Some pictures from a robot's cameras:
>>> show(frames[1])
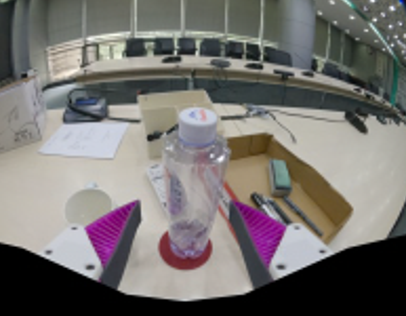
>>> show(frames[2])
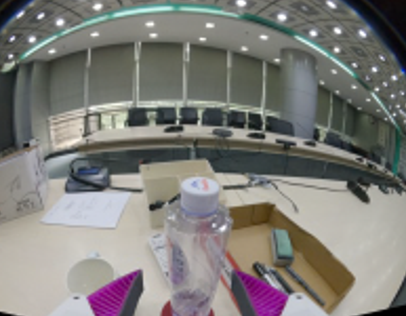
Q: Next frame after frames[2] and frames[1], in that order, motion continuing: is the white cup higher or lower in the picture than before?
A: Higher
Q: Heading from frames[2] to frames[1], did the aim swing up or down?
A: Down
